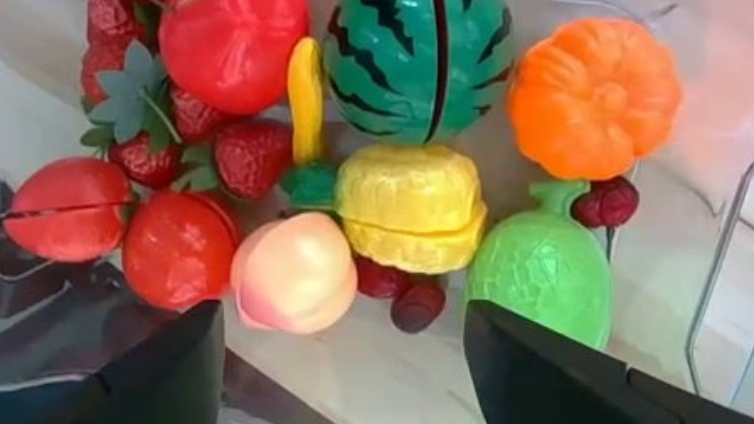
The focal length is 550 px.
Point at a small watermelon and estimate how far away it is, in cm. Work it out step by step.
Location: (419, 39)
Opposite edges: (326, 66), (511, 31)
Size in the image = √((511 − 326)² + (66 − 31)²) = 188 px
Actual size ≈ 5.9 cm
Distance from the camera = focal length × actual size / size in the image = 550 × 5.9 / 188 = 17.3 cm
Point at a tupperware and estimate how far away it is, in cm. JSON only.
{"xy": [726, 251], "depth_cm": 20.3}
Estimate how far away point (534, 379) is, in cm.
8.1
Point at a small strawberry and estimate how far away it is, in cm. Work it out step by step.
Location: (606, 206)
Opposite edges: (587, 226), (628, 182)
Size in the image = √((628 − 587)² + (226 − 182)²) = 60 px
Actual size ≈ 2.0 cm
Distance from the camera = focal length × actual size / size in the image = 550 × 2.0 / 60 = 18.3 cm
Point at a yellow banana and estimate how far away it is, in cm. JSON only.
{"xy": [303, 64], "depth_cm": 18.7}
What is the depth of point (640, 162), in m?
0.204
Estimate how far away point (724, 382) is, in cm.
21.5
